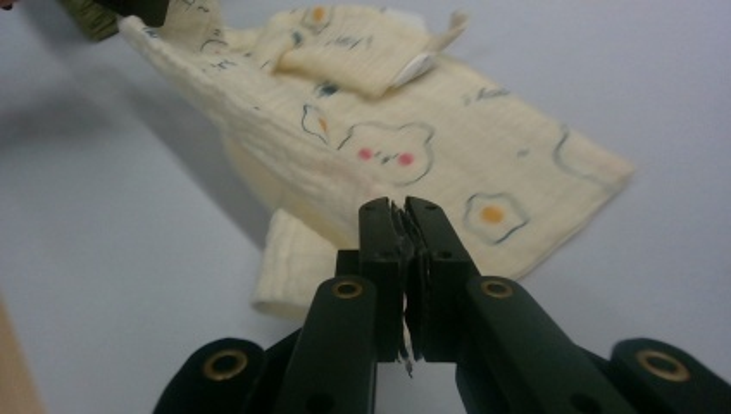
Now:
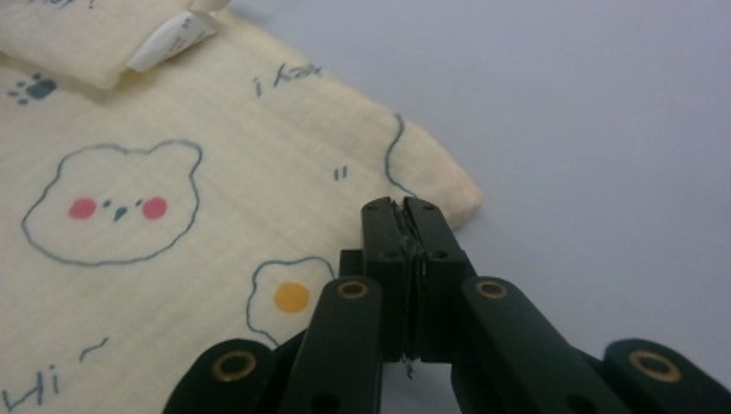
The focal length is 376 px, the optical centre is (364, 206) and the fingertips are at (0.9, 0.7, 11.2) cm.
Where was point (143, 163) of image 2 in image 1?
[397, 134]
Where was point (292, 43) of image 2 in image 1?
[488, 76]
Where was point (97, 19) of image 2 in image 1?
[372, 57]
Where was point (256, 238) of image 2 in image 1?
[469, 181]
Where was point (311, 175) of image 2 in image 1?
[502, 151]
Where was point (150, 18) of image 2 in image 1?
[403, 56]
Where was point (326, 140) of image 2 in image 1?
[513, 134]
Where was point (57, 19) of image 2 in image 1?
[349, 56]
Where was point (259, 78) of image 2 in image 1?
[467, 94]
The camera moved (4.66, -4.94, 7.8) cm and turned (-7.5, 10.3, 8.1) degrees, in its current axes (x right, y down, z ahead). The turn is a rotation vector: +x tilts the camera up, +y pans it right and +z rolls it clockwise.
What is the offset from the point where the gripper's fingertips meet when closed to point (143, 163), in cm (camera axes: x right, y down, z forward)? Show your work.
Match in image 1: (397, 134)
Lens distortion: small
Corrected for the turn = (397, 134) rotated by (7.5, -10.3, -8.1) degrees = (315, 82)
Shift in x = 315 - 143 = 172 px
Pixels from centre = 315 - 364 = -49 px
Depth = (focal length × move right - pixels from centre × move ahead) / shift = (376 × 4.66 - (-49) × 7.8) / 172 = (1752.16 - (-382.2)) / 172 = 2134.36 / 172 = 12.4 cm
Right of the camera = (x - centre x) × depth / focal length = (143 - 364) × 12.4 / 376 = -7.3 cm
Down from the camera = (y - centre y) × depth / focal length = (163 - 206) × 12.4 / 376 = -1.4 cm
From the fingertips = (right, down, depth) - fingertips = (-7.3, -1.4, 12.4) - (0.9, 0.7, 11.2) = (-8.2, -2.1, 1.2) cm
Is that point where the fingertips would close? no
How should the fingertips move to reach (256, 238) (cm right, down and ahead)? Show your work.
Match in image 1: (469, 181)
Lens distortion: small
Corrected for the turn = (469, 181) rotated by (7.5, -10.3, -8.1) degrees = (392, 123)
Shift in x = 392 - 256 = 136 px
Pixels from centre = 392 - 364 = 28 px
Depth = (focal length × move right - pixels from centre × move ahead) / shift = (376 × 4.66 - 28 × 7.8) / 136 = (1752.16 - 218.4) / 136 = 1533.76 / 136 = 11.3 cm
Right of the camera = (x - centre x) × depth / focal length = (256 - 364) × 11.3 / 376 = -3.2 cm
Down from the camera = (y - centre y) × depth / focal length = (238 - 206) × 11.3 / 376 = 1.0 cm
From the fingertips = (right, down, depth) - fingertips = (-3.2, 1.0, 11.3) - (0.9, 0.7, 11.2) = (-4.1, 0.3, 0.1) cm
Is that point where the fingertips would close? maybe
